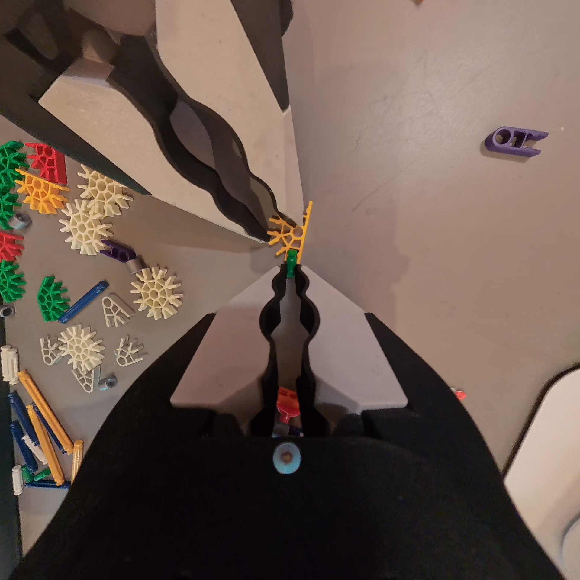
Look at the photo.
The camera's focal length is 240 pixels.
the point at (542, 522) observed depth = 6.3 inches
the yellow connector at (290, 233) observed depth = 5.8 inches
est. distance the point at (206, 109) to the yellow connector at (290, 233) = 3.0 inches
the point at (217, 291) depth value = 6.7 inches
